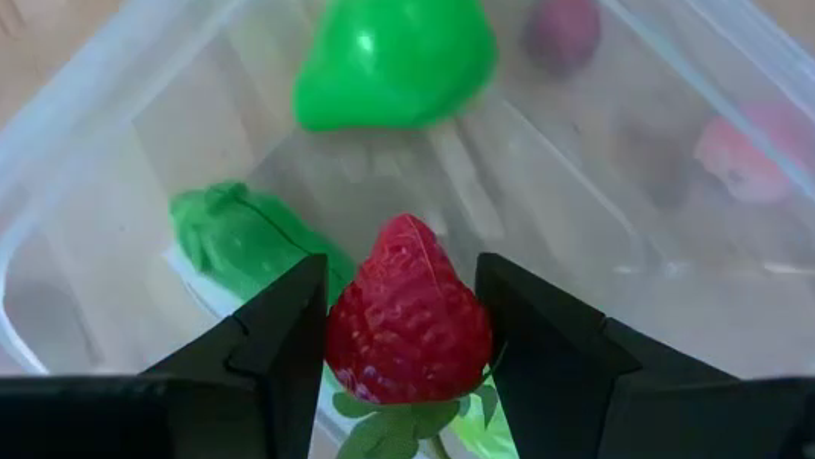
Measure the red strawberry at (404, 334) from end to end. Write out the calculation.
True size ≈ 2.8 cm
Opposite edges: (359, 267), (448, 399)
Size in the image = sqrt((448 - 359)^2 + (399 - 267)^2) = 159 px
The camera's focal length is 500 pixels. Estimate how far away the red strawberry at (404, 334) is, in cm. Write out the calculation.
Distance = focal length * true size / size in the image = 500 * 2.8 / 159 = 8.8 cm
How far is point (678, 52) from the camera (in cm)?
16.6
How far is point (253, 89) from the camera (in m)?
0.167
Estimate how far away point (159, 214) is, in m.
0.166
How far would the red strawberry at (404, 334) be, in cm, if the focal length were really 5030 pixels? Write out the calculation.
Distance = focal length * true size / size in the image = 5030 * 2.8 / 159 = 88.6 cm
